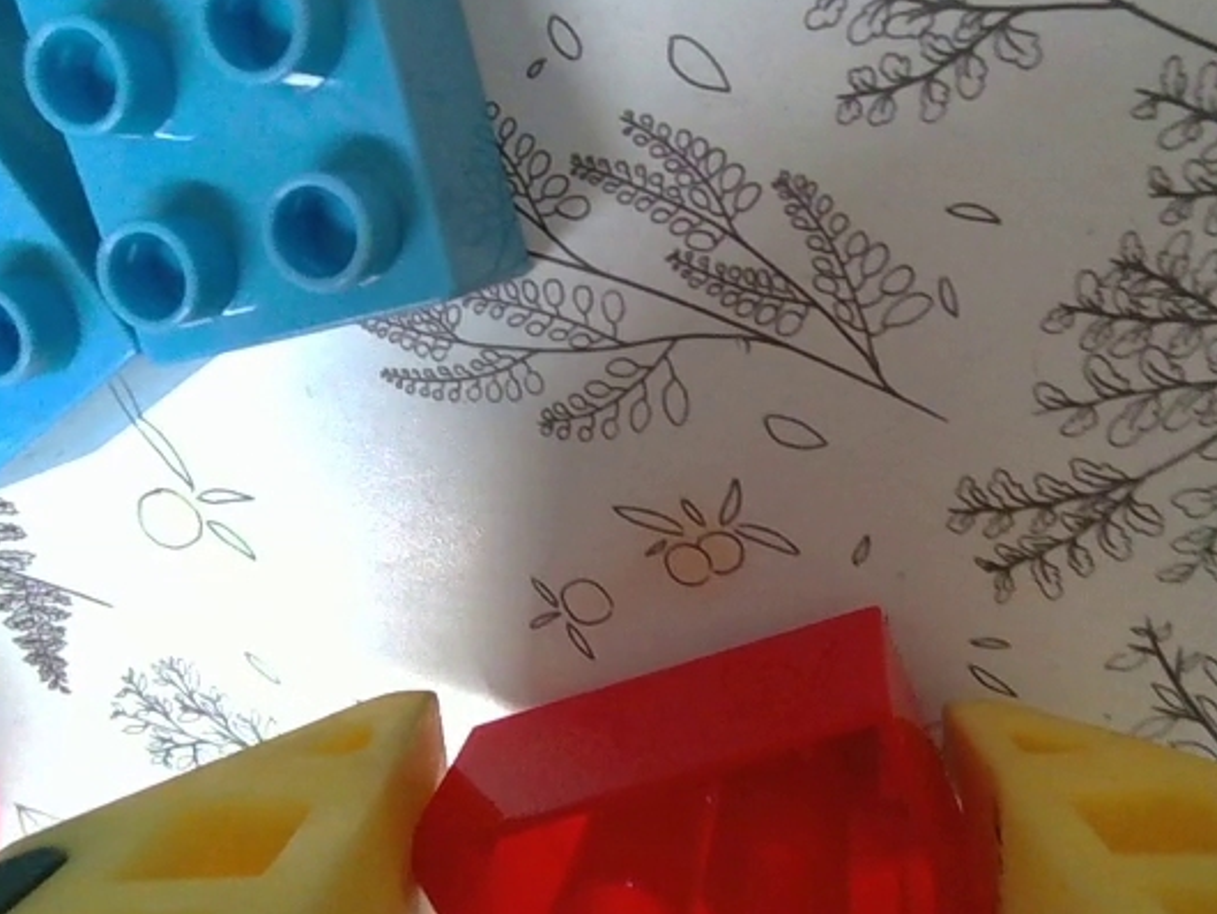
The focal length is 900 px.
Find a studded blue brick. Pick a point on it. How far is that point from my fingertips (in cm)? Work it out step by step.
Where the fingertips would meet: at (696, 740), depth ≈ 9.3 cm
Studded blue brick: at (251, 54), depth ≈ 6.9 cm
Forward = object depth - fingertip depth = 6.9 - 9.3 = -2.4 cm
Right of the fingertips ≈ -3.5 cm
Down from the fingertips ≈ -6.2 cm
Total distance = sqrt(forward^2 + right^2 + down^2) = sqrt((-2.4)^2 + (-3.5)^2 + (-6.2)^2) = 7.5 cm
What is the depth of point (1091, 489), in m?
0.09
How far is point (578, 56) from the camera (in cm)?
8.6
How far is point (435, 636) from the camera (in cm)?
10.5
